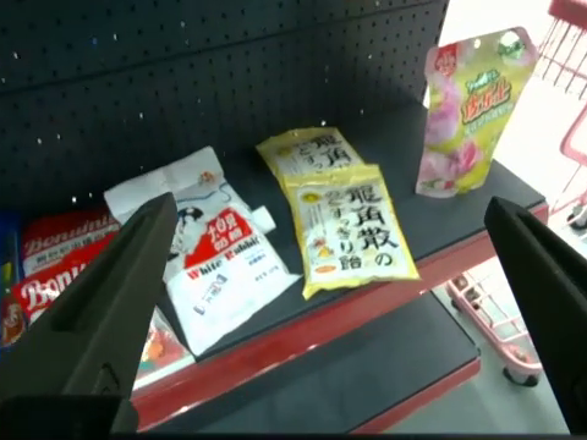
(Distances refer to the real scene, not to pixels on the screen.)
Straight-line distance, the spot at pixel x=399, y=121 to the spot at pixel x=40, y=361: 66.9 centimeters.
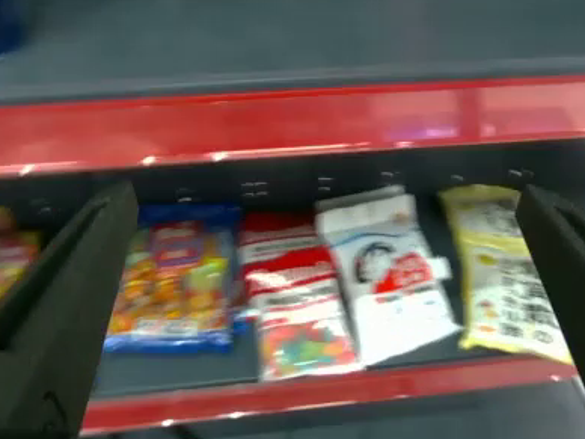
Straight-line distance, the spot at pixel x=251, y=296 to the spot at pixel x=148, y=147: 37.9 centimeters.
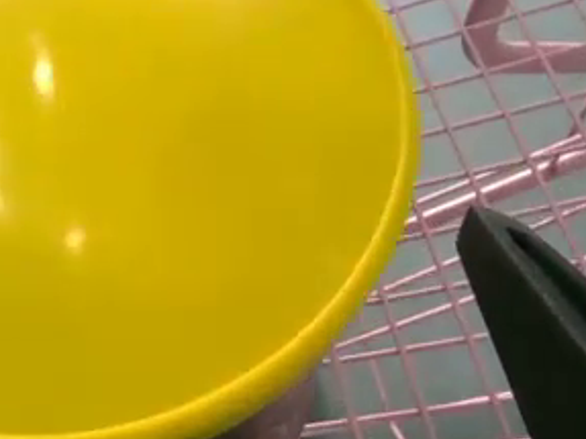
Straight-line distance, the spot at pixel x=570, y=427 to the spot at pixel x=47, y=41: 8.2 centimeters.
